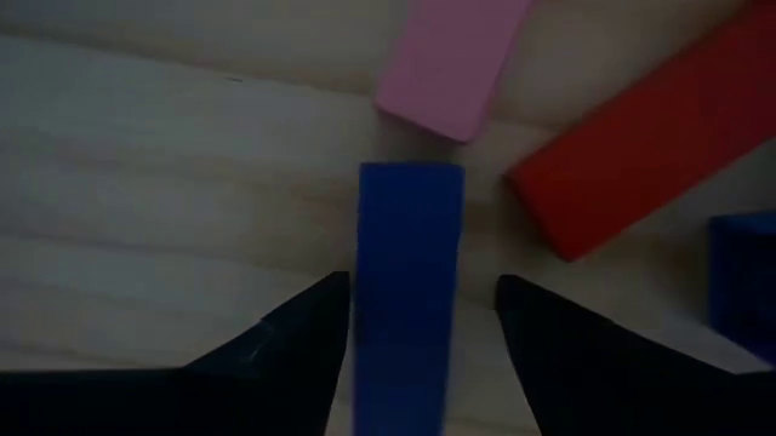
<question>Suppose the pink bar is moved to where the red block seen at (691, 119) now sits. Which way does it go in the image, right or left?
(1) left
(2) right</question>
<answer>2</answer>
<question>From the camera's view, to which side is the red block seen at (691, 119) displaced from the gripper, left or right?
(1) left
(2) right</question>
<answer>2</answer>
